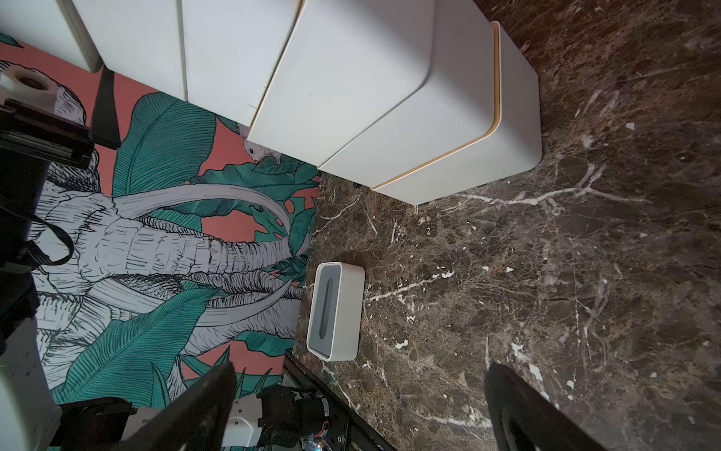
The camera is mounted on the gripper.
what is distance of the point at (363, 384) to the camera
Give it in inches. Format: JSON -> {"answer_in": 18.4}
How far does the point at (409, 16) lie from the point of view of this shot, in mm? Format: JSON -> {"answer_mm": 171}
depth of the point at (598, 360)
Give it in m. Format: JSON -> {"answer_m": 0.219}
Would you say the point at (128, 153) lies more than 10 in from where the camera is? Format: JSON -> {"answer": true}
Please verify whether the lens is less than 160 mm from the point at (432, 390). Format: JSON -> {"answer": false}
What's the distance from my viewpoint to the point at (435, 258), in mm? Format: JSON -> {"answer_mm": 388}
